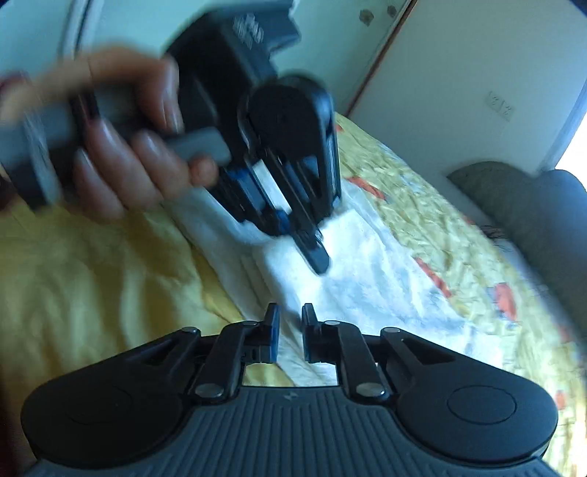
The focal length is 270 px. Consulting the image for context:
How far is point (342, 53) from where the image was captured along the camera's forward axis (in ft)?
3.780

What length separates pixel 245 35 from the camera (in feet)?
0.335

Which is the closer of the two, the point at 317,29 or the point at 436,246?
the point at 436,246

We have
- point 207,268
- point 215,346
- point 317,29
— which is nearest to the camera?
point 215,346

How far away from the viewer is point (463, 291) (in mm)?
354

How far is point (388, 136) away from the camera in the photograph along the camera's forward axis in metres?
1.476

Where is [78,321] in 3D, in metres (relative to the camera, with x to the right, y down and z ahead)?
(-0.120, 0.042, 0.117)

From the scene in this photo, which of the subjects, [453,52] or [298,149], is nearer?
[298,149]

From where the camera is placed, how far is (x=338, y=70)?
1.240 meters

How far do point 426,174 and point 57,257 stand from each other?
161.1 cm

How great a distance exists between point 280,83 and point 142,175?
75 millimetres

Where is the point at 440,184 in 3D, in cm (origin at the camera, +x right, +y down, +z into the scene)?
(83.6, -34.5, 134.7)

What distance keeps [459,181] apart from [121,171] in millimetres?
1538

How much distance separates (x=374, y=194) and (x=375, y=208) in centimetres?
5.0

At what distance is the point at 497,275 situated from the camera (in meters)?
0.502

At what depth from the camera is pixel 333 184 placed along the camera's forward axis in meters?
0.151

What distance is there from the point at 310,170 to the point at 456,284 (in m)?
0.332

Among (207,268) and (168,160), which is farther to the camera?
(207,268)

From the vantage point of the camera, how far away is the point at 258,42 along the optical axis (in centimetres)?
11.0

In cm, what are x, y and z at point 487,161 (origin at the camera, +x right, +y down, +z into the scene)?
(103.6, -44.8, 112.3)

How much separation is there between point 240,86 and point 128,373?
0.416ft

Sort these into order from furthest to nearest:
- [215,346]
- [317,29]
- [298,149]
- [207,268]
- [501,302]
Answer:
1. [317,29]
2. [501,302]
3. [207,268]
4. [298,149]
5. [215,346]

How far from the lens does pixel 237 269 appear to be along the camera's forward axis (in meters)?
0.195
